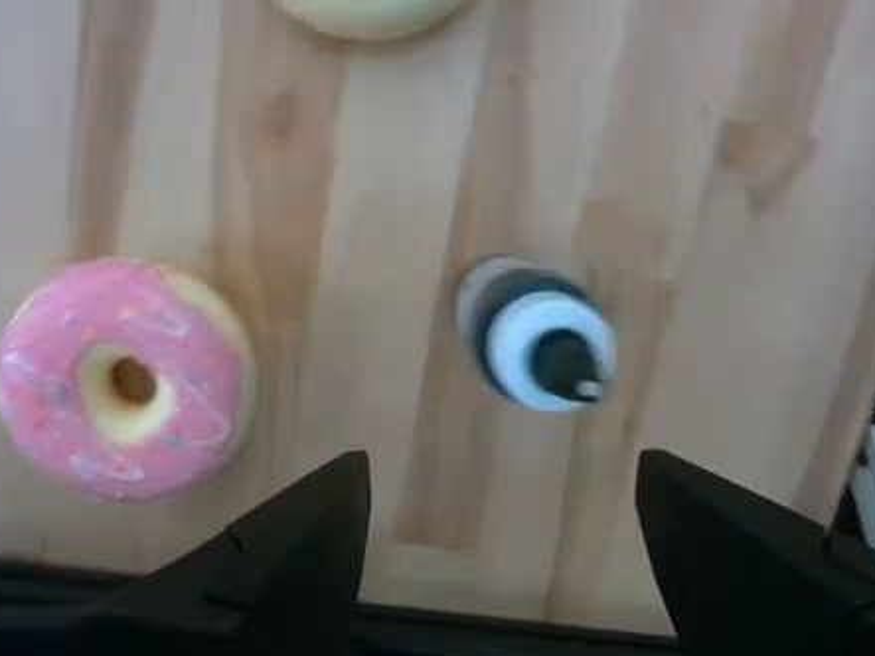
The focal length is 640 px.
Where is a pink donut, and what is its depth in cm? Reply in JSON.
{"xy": [125, 376], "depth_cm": 21.7}
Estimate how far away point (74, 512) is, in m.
0.242
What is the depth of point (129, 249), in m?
0.222
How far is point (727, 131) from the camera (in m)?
0.232
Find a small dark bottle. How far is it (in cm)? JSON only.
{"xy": [540, 350], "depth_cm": 14.4}
